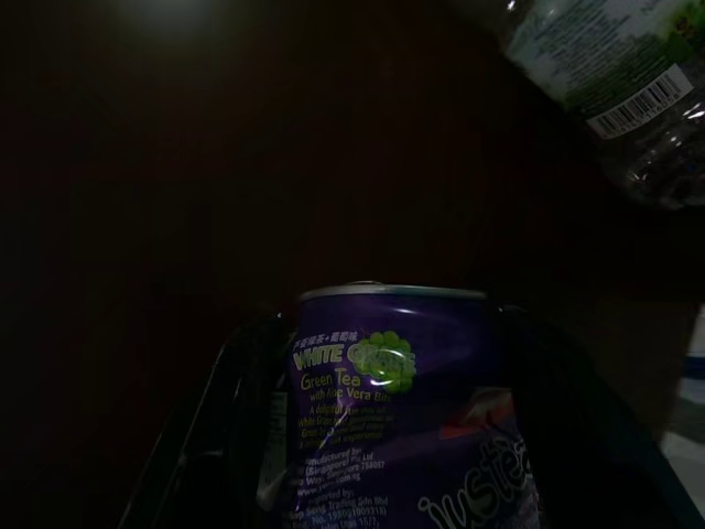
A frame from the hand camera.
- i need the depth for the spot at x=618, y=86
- I'd say 15.9 cm.
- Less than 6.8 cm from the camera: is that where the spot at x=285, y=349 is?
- No.
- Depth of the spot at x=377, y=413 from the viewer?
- The depth is 8.9 cm.
